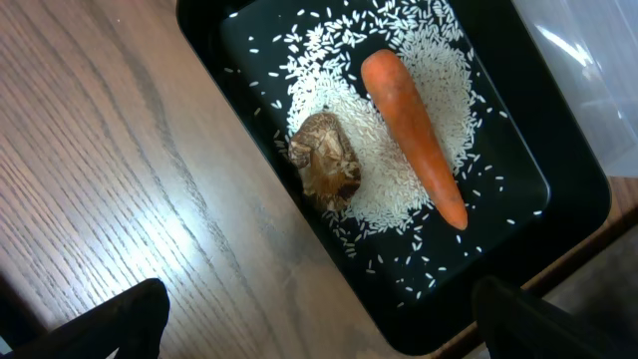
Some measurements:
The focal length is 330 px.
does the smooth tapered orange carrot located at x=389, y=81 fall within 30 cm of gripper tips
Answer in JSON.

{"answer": true}

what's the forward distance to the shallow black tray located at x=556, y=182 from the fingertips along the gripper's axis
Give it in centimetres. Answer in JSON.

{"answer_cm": 15.4}

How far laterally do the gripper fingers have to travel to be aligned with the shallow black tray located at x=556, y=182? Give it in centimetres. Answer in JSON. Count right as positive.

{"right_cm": 18.4}

